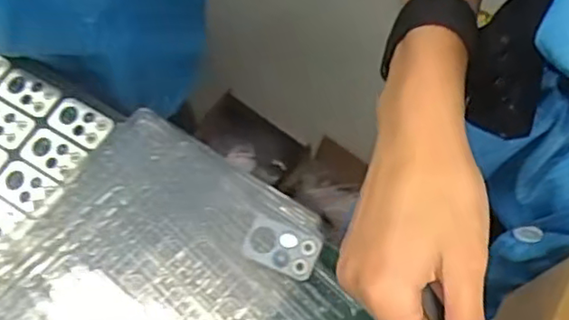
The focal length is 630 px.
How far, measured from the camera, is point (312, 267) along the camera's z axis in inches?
20.91

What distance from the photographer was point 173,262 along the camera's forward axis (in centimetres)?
55.1

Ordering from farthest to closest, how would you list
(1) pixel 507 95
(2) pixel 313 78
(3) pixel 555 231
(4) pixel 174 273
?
(2) pixel 313 78
(4) pixel 174 273
(3) pixel 555 231
(1) pixel 507 95

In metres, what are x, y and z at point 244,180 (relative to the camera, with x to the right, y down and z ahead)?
(-0.039, 0.020, 0.618)

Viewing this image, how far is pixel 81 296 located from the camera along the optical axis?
544 millimetres

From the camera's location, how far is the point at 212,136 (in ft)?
4.032

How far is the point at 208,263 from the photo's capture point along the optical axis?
549 millimetres

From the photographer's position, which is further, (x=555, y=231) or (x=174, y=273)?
(x=174, y=273)

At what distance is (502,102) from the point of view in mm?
331

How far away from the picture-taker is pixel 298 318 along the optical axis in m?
0.525

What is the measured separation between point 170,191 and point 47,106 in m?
0.201

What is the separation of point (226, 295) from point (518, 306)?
0.249 meters

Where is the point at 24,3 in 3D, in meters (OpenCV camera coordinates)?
(-0.241, -0.146, 0.587)

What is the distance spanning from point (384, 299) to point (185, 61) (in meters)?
0.576

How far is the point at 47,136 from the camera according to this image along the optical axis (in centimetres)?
66.8

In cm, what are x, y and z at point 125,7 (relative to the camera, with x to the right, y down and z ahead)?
(-16.3, -15.6, 64.4)

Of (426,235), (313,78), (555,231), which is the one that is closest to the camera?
(426,235)

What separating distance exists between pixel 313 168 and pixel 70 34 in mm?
690

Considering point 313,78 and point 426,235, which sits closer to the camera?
point 426,235

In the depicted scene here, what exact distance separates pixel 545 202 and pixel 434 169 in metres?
0.161

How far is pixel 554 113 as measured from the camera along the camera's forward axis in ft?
1.303

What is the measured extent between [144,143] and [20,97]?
17.9 cm
